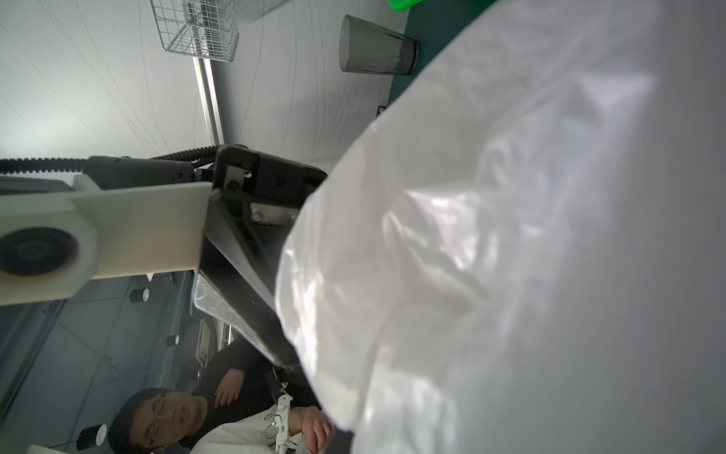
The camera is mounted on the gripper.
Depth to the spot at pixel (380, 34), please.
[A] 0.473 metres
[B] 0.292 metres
A
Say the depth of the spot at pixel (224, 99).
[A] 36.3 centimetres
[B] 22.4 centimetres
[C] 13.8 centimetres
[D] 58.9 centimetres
D
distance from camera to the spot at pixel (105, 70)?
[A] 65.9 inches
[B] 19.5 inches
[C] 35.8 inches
B
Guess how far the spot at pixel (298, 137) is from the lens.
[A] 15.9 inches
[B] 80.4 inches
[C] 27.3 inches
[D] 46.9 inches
C
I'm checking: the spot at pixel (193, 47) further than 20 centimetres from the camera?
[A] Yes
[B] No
A
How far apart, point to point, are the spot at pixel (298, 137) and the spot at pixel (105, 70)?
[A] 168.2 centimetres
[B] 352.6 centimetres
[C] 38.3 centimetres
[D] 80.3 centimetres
C
